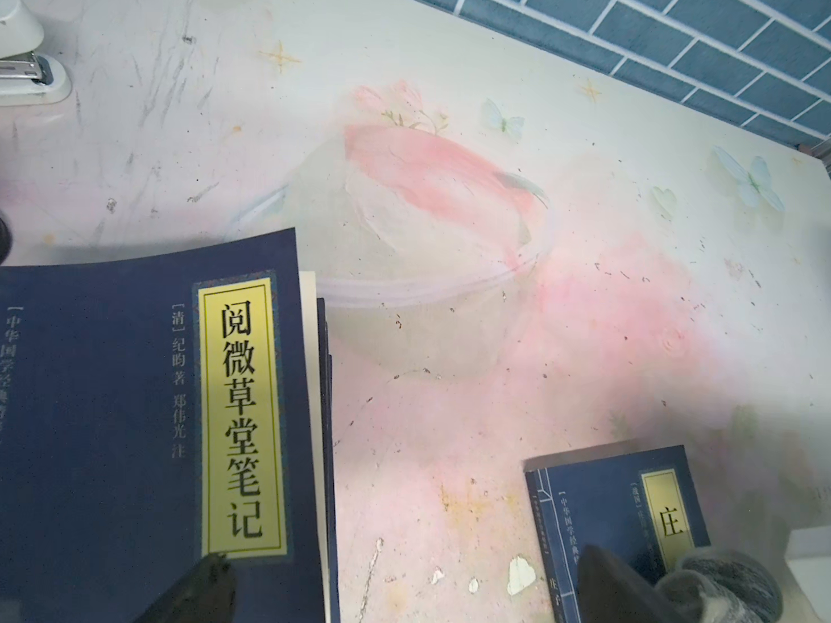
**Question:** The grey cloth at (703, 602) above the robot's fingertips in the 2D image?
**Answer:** No.

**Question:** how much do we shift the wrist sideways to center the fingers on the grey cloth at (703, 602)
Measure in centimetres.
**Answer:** Right: 15.5 centimetres.

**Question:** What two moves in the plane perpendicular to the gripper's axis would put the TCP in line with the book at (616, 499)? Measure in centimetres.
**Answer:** Right: 13.5 centimetres; down: 10.7 centimetres.

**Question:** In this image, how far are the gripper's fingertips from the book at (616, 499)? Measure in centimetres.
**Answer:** Roughly 20.5 centimetres.

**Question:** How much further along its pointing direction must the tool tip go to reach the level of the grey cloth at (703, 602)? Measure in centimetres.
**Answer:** Roughly 5.6 centimetres.

